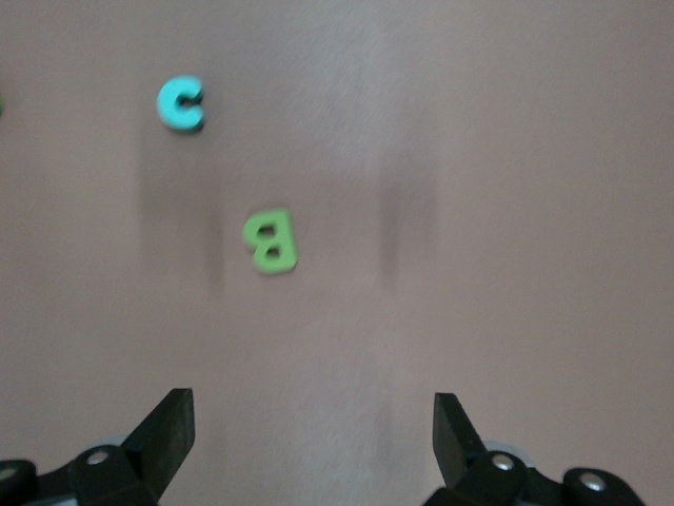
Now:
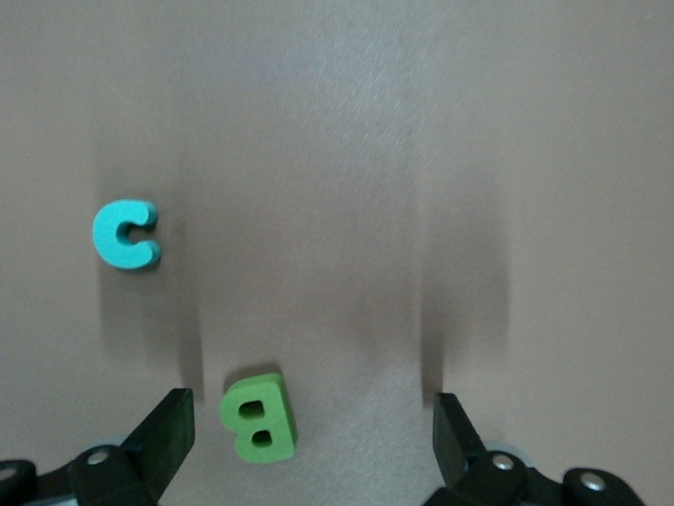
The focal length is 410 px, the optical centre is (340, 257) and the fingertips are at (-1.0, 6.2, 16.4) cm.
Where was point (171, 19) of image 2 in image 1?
out of view
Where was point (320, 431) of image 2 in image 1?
[315, 254]
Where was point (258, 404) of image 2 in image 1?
[271, 229]
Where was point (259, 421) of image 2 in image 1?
[272, 240]
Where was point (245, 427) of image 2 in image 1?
[261, 245]
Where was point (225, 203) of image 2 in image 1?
[254, 84]
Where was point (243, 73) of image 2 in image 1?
out of view
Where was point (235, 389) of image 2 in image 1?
[256, 215]
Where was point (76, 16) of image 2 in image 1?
out of view
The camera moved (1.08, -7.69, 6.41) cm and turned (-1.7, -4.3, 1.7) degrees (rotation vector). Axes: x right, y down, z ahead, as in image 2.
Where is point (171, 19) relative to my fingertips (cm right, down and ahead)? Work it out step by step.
Match in image 1: out of view, so can't triangulate
Estimated depth ≈ 14.7 cm
Right of the camera = (x - centre x) × depth / focal length = (171 - 340) × 14.7 / 410 = -6.1 cm
Down from the camera = (y - centre y) × depth / focal length = (19 - 257) × 14.7 / 410 = -8.5 cm
From the fingertips = (right, down, depth) - fingertips = (-6.1, -8.5, 14.7) - (-1.0, 6.2, 16.4) = (-5.1, -14.7, -1.7) cm
Between the fingers? no
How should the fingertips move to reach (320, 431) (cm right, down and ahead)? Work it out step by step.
Match in image 1: (315, 254)
Lens distortion: small
Corrected for the turn = (315, 254) rotated by (1.7, 4.3, -1.7) degrees = (346, 242)
Disparity in y = 242 - 431 = -189 px
Pixels from centre = 242 - 257 = -15 px
Depth = (focal length × move down - pixels from centre × move ahead) / disparity = (410 × (-7.69) - (-15) × 6.41) / (-189) = (-3152.9 - (-96.15)) / (-189) = -3056.75 / (-189) = 16.2 cm
Right of the camera = (x - centre x) × depth / focal length = (320 - 340) × 16.2 / 410 = -0.8 cm
Down from the camera = (y - centre y) × depth / focal length = (431 - 257) × 16.2 / 410 = 6.9 cm
From the fingertips = (right, down, depth) - fingertips = (-0.8, 6.9, 16.2) - (-1.0, 6.2, 16.4) = (0.2, 0.7, -0.2) cm
Between the fingers? yes
